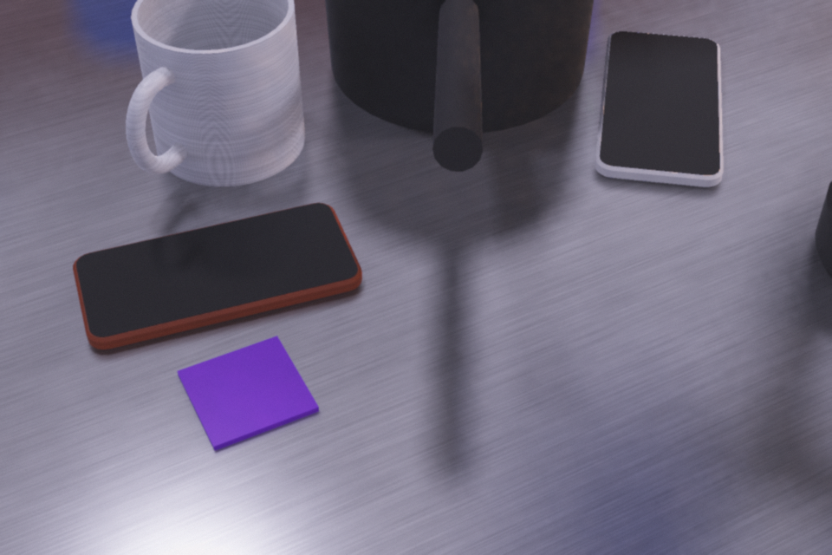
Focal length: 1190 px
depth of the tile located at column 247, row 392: 57 cm
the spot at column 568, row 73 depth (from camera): 73 cm
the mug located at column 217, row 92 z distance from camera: 64 cm
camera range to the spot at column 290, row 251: 63 cm
